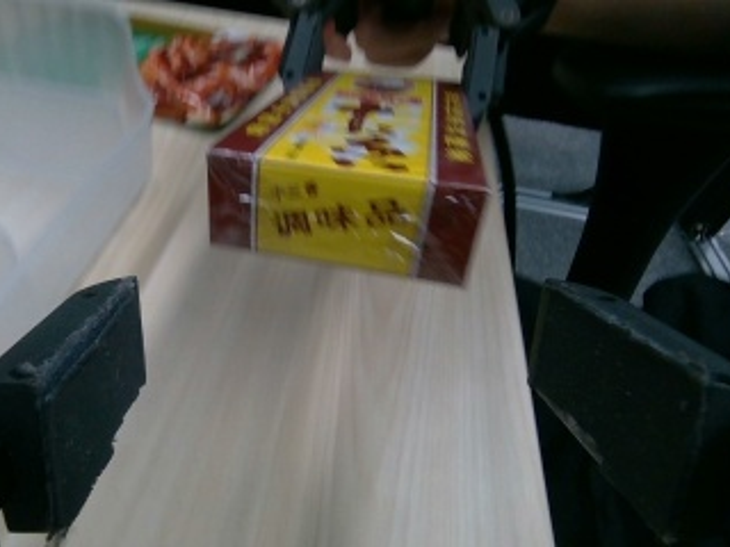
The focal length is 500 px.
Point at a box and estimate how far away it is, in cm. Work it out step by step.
Pixel: (345, 176)
Edges: (217, 144), (487, 189)
Size in the image = √((487 − 217)² + (189 − 144)²) = 274 px
Real size ≈ 6.9 cm
Distance from the camera = focal length × real size / size in the image = 500 × 6.9 / 274 = 12.6 cm
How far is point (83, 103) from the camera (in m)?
0.248
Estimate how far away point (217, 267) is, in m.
0.258
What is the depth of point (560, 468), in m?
0.251
